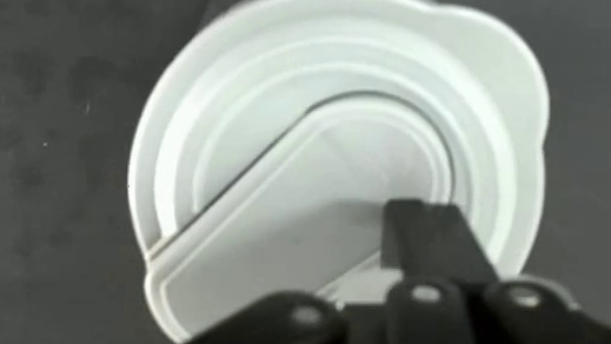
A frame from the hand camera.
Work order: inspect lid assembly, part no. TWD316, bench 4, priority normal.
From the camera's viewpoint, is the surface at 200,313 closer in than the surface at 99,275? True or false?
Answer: True.
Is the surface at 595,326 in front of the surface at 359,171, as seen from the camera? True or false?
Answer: True.
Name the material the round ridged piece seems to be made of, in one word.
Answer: Plastic
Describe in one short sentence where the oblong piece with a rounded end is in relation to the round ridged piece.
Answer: The oblong piece is on the round ridged piece.
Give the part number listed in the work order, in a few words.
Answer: Part no. TWD316
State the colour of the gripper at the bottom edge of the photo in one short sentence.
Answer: The gripper is black.
